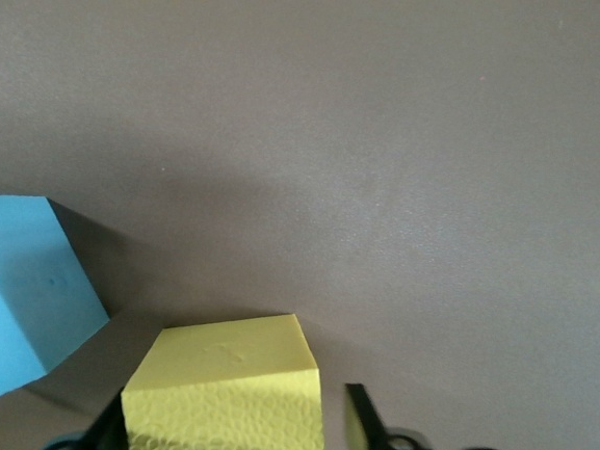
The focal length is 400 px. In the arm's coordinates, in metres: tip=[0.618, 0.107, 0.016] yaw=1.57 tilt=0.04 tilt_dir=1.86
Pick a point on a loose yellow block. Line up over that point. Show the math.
Loose yellow block: at (227, 417)
Spot straight below the gripper: (243, 397)
Gap right in the picture ~ -0.004 m
Gap up in the picture ~ 0.014 m, after correcting for the viewing angle (in raw pixels, the point is below the landing spot)
Picture right, in the arm's axes = (cos(yaw), sin(yaw)) = (cos(1.57), sin(1.57)) = (0.001, 1.000)
Picture up, in the arm's axes = (-sin(yaw), cos(yaw)) = (-1.000, 0.001)
Move = gap right * picture right + gap up * picture up = -0.004 * (0.001, 1.000) + 0.014 * (-1.000, 0.001) = (-0.014, -0.004) m
New position = tip + move = (0.618, 0.107) + (-0.014, -0.004) = (0.604, 0.103) m
Distance to move = sqrt((-0.014)**2 + (-0.004)**2) = 0.015 m
Already lined up (within 0.02 m)? 0.015 < 0.02, so yes
